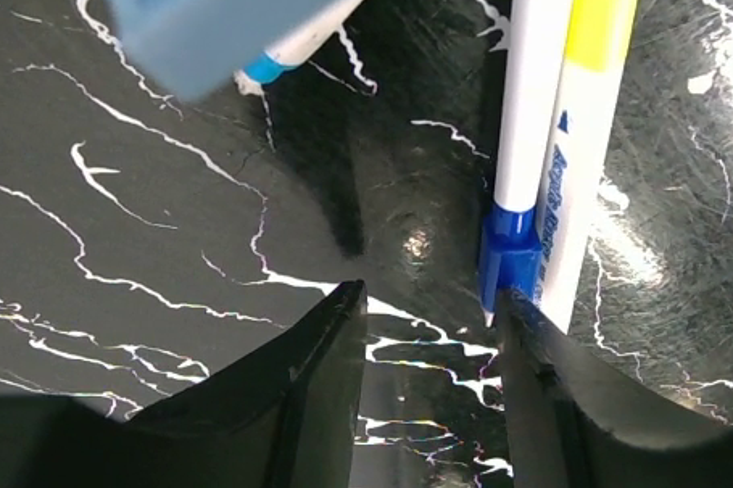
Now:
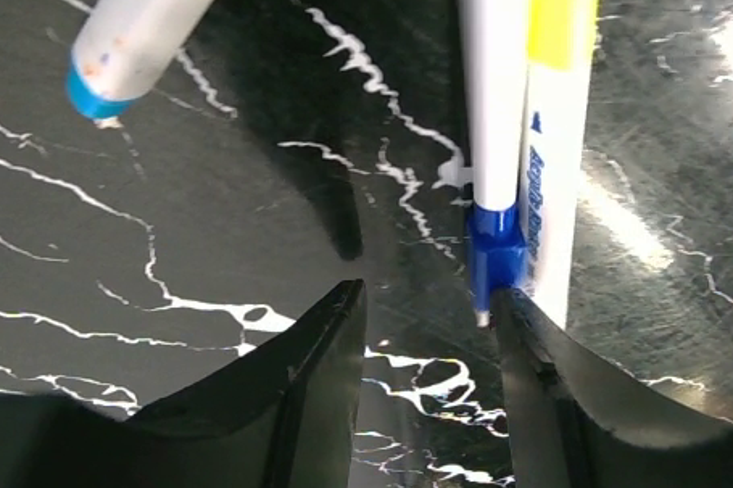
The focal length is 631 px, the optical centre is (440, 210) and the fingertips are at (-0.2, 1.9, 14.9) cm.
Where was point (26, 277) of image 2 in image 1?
[132, 243]
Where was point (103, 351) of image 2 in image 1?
[189, 323]
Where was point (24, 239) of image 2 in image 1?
[140, 203]
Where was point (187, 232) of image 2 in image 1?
[302, 206]
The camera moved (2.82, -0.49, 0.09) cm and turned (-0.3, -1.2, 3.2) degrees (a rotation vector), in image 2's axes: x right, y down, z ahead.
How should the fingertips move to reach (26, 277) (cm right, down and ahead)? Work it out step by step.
Match in image 1: (132, 243)
Lens distortion: small
Without the rotation = (132, 243) rotated by (0.3, 1.2, -3.2) degrees = (150, 256)
Disparity in x = 150 - 26 = 124 px
Pixels from centre = 150 - 440 = -290 px
Depth = (focal length * move right - pixels from centre * move ahead) / disparity = (631 * 2.82 - (-290) * 0.09) / 124 = (1779.42 - (-26.1)) / 124 = 1805.52 / 124 = 14.6 cm
Right of the camera = (x - centre x) * depth / focal length = (26 - 440) * 14.6 / 631 = -9.6 cm
Down from the camera = (y - centre y) * depth / focal length = (277 - 210) * 14.6 / 631 = 1.6 cm
From the fingertips = (right, down, depth) - fingertips = (-9.6, 1.6, 14.6) - (-0.2, 1.9, 14.9) = (-9.4, -0.3, -0.3) cm
If I closed now, would that point be between the fingertips? no
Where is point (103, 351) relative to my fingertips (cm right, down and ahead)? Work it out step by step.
Match in image 1: (189, 323)
Lens distortion: small
Without the rotation = (189, 323) rotated by (0.3, 1.2, -3.2) degrees = (211, 332)
Disparity in x = 211 - 103 = 108 px
Pixels from centre = 211 - 440 = -229 px
Depth = (focal length * move right - pixels from centre * move ahead) / disparity = (631 * 2.82 - (-229) * 0.09) / 108 = (1779.42 - (-20.61)) / 108 = 1800.03 / 108 = 16.7 cm
Right of the camera = (x - centre x) * depth / focal length = (103 - 440) * 16.7 / 631 = -8.9 cm
Down from the camera = (y - centre y) * depth / focal length = (351 - 210) * 16.7 / 631 = 3.7 cm
From the fingertips = (right, down, depth) - fingertips = (-8.9, 3.7, 16.7) - (-0.2, 1.9, 14.9) = (-8.7, 1.8, 1.8) cm
If I closed now, would that point be between the fingertips? no
